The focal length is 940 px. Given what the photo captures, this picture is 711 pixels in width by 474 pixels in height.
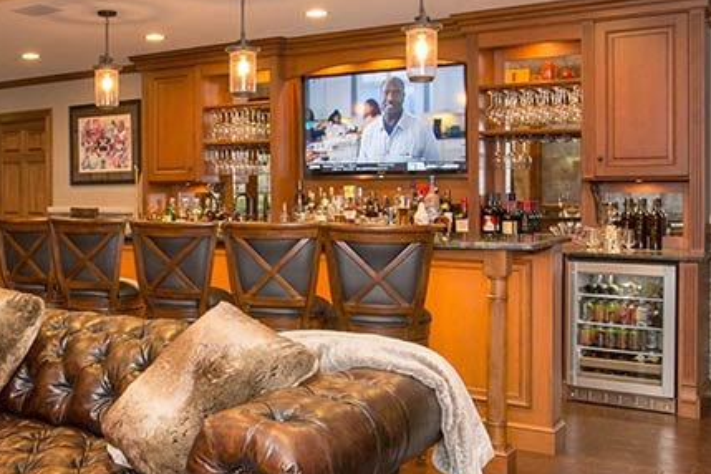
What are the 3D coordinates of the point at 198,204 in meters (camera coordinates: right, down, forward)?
(-1.41, -0.29, 8.33)

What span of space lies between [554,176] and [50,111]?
5230 millimetres

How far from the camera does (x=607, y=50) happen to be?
6.47 metres

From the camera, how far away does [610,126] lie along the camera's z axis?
6447mm

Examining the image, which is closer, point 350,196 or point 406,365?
point 406,365

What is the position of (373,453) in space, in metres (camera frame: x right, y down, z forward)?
(0.04, 0.54, 2.33)

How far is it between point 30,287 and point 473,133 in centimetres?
340

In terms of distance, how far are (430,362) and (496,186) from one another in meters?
4.55

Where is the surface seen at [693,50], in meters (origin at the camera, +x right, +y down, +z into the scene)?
(1.98, -1.09, 6.25)

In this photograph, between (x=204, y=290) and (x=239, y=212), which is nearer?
(x=204, y=290)

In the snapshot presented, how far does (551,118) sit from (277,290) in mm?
3189

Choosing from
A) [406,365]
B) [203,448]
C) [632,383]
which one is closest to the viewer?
[203,448]

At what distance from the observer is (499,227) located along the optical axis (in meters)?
6.76

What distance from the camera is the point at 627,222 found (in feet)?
21.3

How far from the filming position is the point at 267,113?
800 cm

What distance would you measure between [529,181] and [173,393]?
507 centimetres

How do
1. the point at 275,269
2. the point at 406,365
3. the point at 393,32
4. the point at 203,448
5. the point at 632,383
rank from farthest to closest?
the point at 393,32 > the point at 632,383 > the point at 275,269 > the point at 406,365 > the point at 203,448

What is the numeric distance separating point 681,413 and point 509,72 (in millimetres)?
2627

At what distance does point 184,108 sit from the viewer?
825cm

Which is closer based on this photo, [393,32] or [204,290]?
[204,290]

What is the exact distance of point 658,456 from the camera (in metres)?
4.93

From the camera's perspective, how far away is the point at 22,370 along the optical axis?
315 centimetres

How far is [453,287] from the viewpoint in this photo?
189 inches
